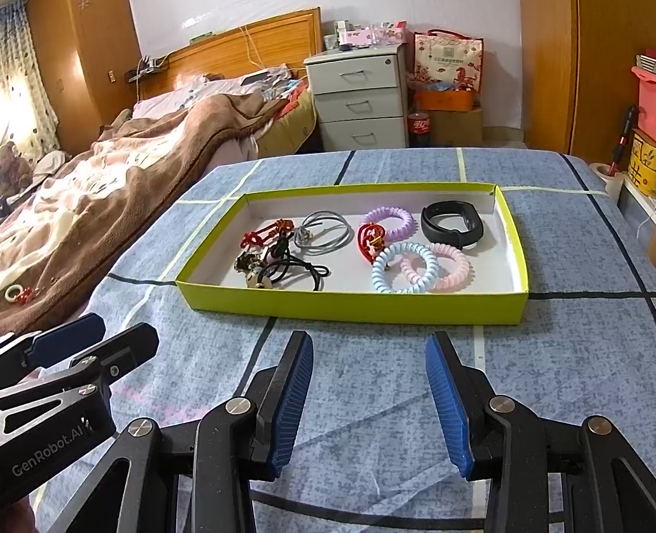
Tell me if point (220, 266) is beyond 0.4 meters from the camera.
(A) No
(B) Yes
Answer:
(A) No
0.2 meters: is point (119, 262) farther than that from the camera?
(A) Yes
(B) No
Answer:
(A) Yes
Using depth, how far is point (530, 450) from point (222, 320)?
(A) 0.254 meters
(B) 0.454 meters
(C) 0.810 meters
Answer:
(A) 0.254 meters
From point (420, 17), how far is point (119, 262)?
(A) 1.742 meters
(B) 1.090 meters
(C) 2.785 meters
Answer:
(A) 1.742 meters
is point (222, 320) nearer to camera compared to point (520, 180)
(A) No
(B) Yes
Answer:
(B) Yes
